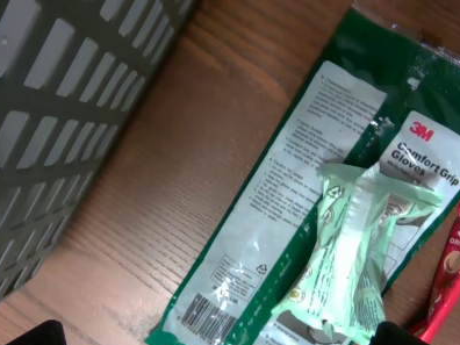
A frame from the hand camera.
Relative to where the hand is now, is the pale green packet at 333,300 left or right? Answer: Right.
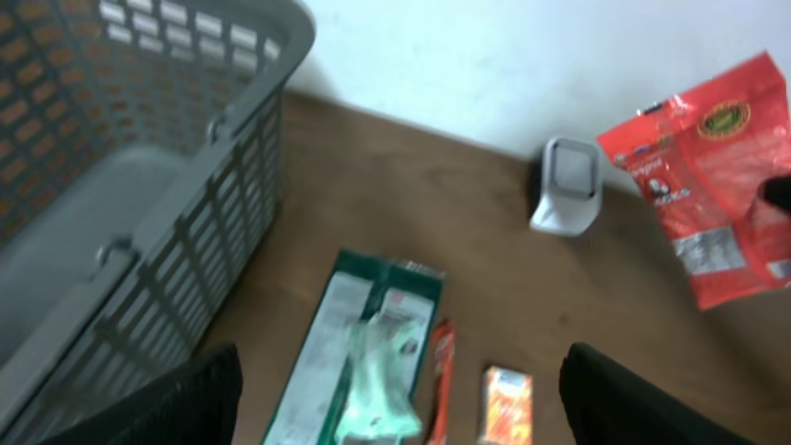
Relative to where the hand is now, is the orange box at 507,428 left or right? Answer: Right.
